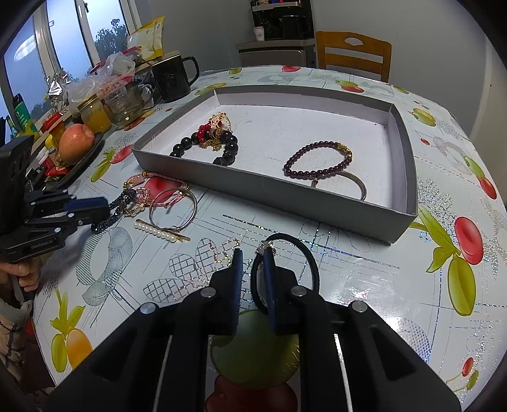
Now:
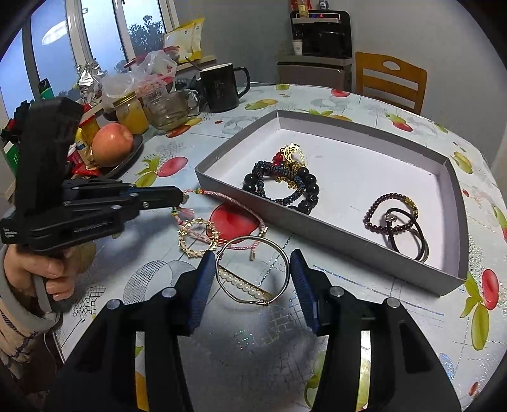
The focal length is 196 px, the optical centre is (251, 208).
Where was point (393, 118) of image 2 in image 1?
[344, 83]
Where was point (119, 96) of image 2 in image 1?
[82, 99]
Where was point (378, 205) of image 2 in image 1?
[303, 153]
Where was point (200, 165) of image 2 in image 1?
[136, 144]
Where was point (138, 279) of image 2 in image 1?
[87, 249]
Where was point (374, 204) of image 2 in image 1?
[298, 153]
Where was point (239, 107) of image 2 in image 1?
[190, 94]
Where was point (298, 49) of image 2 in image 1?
[260, 36]
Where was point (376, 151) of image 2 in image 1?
[312, 110]
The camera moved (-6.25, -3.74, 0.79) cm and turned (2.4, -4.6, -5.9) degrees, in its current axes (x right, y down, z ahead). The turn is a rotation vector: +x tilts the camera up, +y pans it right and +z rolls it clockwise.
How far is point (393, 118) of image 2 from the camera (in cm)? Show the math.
In image 1: (344, 83)
Lens distortion: too large to triangulate
Estimated depth: about 32.5 cm
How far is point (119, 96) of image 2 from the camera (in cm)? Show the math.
In image 1: (82, 99)
Lens distortion: too large to triangulate
Estimated depth: about 36.1 cm
